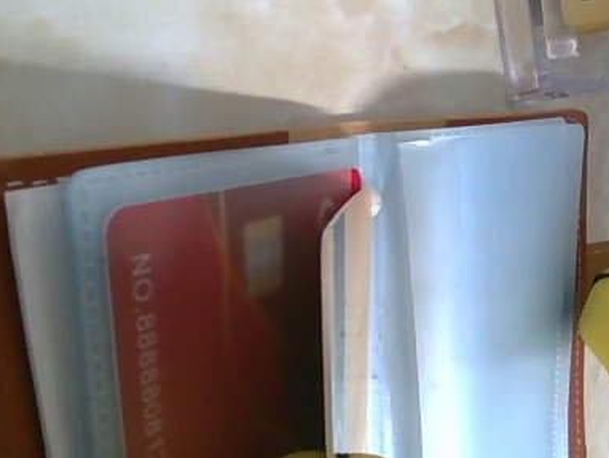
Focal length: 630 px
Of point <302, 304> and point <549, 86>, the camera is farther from point <549, 86>.
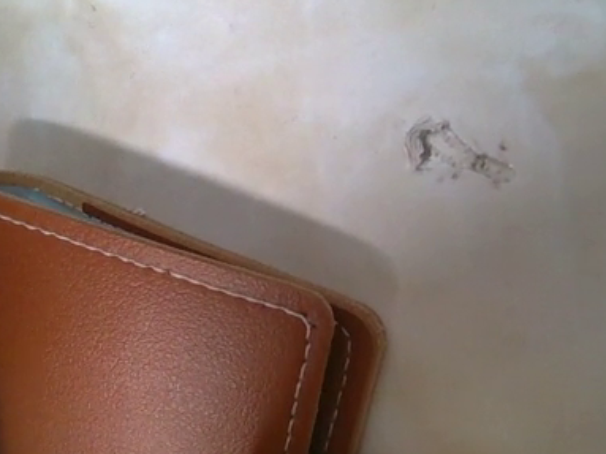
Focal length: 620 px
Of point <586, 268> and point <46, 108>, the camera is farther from point <46, 108>.
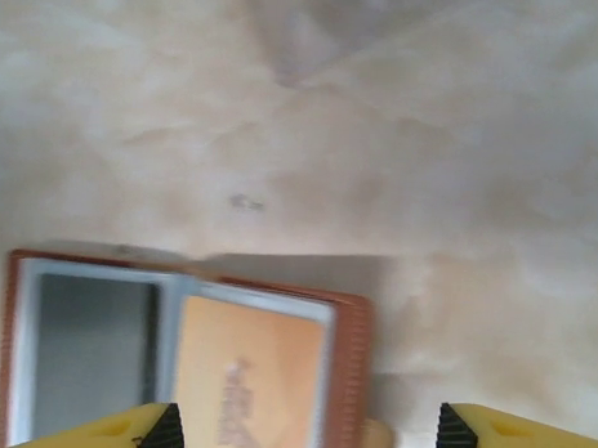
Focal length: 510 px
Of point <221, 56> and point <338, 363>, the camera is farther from point <221, 56>.
